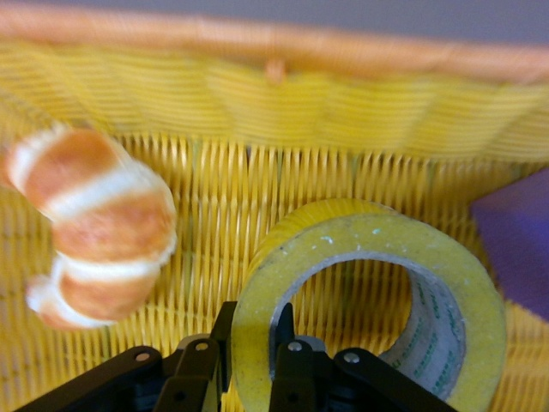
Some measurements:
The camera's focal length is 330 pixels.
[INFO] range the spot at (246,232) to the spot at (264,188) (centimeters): 3
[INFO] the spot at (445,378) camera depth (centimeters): 14
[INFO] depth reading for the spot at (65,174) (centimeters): 14
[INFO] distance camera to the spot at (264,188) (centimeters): 18
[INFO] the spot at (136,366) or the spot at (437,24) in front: spot at (136,366)
